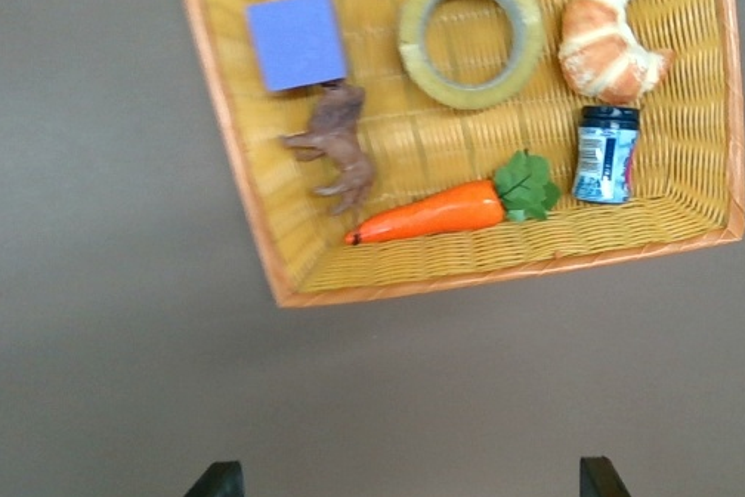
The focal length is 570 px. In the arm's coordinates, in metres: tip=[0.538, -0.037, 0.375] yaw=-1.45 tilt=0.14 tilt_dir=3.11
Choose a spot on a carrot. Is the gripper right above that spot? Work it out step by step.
Carrot: at (444, 212)
Spot straight below the gripper: (443, 227)
Gap right in the picture ≈ 0.001 m
Gap up in the picture ≈ 0.013 m
Picture right, in the arm's axes = (cos(yaw), sin(yaw)) = (cos(-1.45), sin(-1.45)) = (0.121, -0.993)
Picture up, in the arm's axes = (-sin(yaw), cos(yaw)) = (0.993, 0.121)
Move = gap right × picture right + gap up × picture up = 0.001 × (0.121, -0.993) + 0.013 × (0.993, 0.121) = (0.013, 0.001) m
Target = tip + move = (0.538, -0.037) + (0.013, 0.001) = (0.551, -0.036) m
Distance to move = √(0.013² + 0.001²) = 0.013 m
Lined up (within 0.02 m)? 0.013 < 0.02, so yes
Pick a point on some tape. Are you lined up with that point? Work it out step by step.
Tape: at (472, 33)
Spot straight below the gripper: (443, 227)
Gap right in the picture ≈ 0.026 m
Gap up in the picture ≈ 0.161 m
Picture right, in the arm's axes = (cos(yaw), sin(yaw)) = (cos(-1.45), sin(-1.45)) = (0.121, -0.993)
Picture up, in the arm's axes = (-sin(yaw), cos(yaw)) = (0.993, 0.121)
Move = gap right × picture right + gap up × picture up = 0.026 × (0.121, -0.993) + 0.161 × (0.993, 0.121) = (0.163, -0.006) m
Target = tip + move = (0.538, -0.037) + (0.163, -0.006) = (0.701, -0.043) m
Distance to move = √(0.163² + (-0.006)²) = 0.163 m
Lined up (within 0.02 m)? 0.163 ≥ 0.02, so no
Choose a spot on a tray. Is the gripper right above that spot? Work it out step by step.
Tray: at (280, 195)
Spot straight below the gripper: (443, 227)
Gap right in the picture ≈ -0.135 m
Gap up in the picture ≈ 0.031 m
Picture right, in the arm's axes = (cos(yaw), sin(yaw)) = (cos(-1.45), sin(-1.45)) = (0.121, -0.993)
Picture up, in the arm's axes = (-sin(yaw), cos(yaw)) = (0.993, 0.121)
Move = gap right × picture right + gap up × picture up = -0.135 × (0.121, -0.993) + 0.031 × (0.993, 0.121) = (0.014, 0.138) m
Target = tip + move = (0.538, -0.037) + (0.014, 0.138) = (0.552, 0.101) m
Distance to move = √(0.014² + 0.138²) = 0.139 m
Lined up (within 0.02 m)? 0.139 ≥ 0.02, so no
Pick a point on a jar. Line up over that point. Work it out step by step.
Jar: at (608, 154)
Spot straight below the gripper: (443, 227)
Gap right in the picture ≈ 0.133 m
Gap up in the picture ≈ 0.062 m
Picture right, in the arm's axes = (cos(yaw), sin(yaw)) = (cos(-1.45), sin(-1.45)) = (0.121, -0.993)
Picture up, in the arm's axes = (-sin(yaw), cos(yaw)) = (0.993, 0.121)
Move = gap right × picture right + gap up × picture up = 0.133 × (0.121, -0.993) + 0.062 × (0.993, 0.121) = (0.078, -0.125) m
Target = tip + move = (0.538, -0.037) + (0.078, -0.125) = (0.616, -0.162) m
Distance to move = √(0.078² + (-0.125)²) = 0.147 m
Lined up already (within 0.02 m)? 0.147 ≥ 0.02, so no
